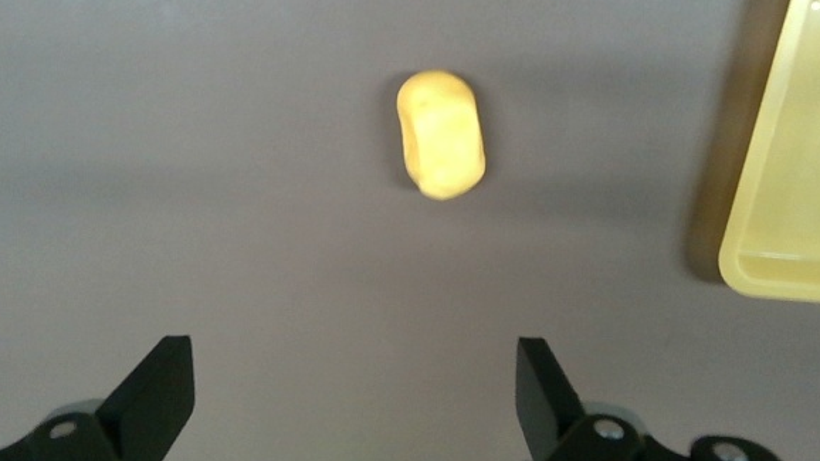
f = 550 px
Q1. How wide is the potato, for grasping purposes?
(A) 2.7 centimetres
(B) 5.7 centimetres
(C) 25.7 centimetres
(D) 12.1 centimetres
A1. (B)

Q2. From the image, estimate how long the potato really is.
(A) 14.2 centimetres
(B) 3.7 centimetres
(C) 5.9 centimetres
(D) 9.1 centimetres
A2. (D)

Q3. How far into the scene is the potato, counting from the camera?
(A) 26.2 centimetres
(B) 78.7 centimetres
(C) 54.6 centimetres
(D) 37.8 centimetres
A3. (D)

